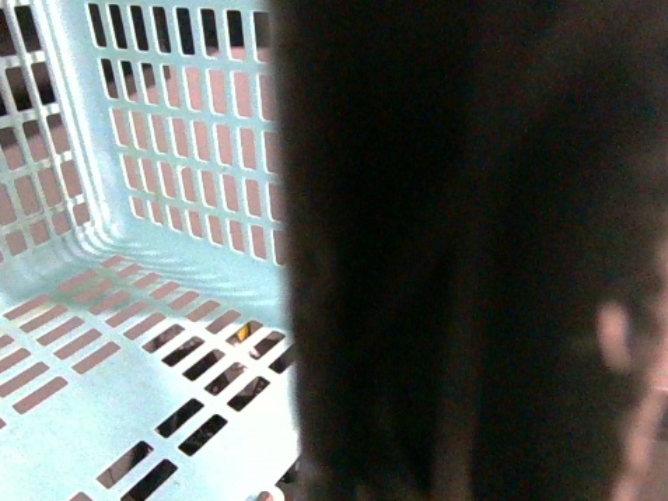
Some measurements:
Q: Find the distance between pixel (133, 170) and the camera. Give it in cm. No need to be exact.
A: It's 35 cm away.
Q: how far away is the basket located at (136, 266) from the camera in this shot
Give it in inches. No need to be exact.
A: The depth is 13 in.
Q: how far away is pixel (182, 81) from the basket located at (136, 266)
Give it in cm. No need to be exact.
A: They're about 13 cm apart.
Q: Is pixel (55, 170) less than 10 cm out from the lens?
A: no
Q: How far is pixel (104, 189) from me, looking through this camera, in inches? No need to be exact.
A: Roughly 14 in from the viewpoint.
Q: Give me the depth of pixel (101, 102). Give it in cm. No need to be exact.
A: Close to 33 cm.
